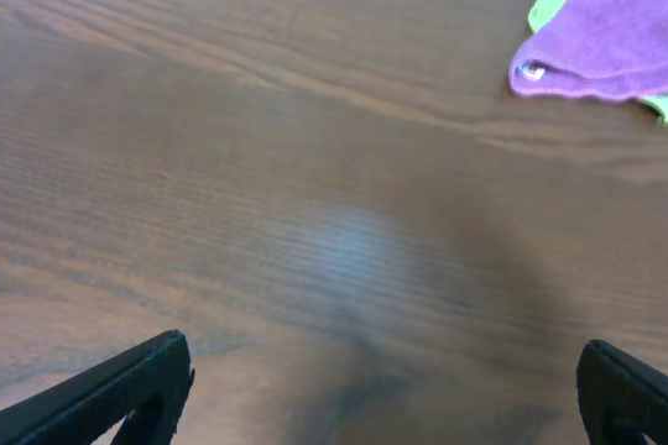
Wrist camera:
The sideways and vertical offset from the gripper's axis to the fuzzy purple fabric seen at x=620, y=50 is 8.6 inches right and 2.5 inches up.
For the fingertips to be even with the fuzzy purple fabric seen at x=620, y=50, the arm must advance 12.9 inches.
